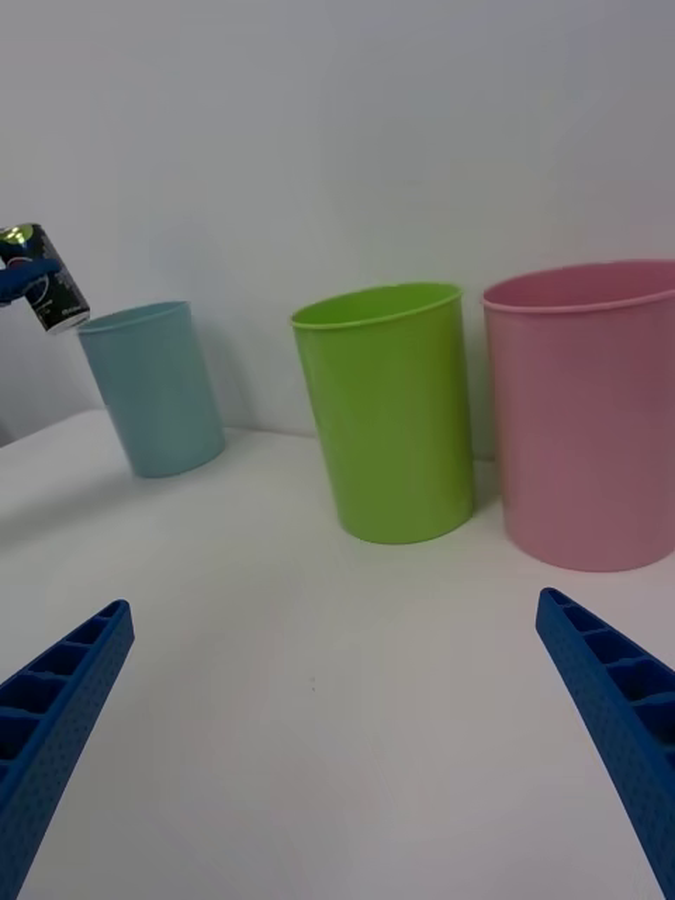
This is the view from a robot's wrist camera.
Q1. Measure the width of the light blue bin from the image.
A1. ~141 millimeters.

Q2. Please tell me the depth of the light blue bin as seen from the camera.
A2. ~705 millimeters.

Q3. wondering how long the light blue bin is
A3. ~258 millimeters.

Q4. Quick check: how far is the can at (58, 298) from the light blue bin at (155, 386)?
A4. ~194 millimeters.

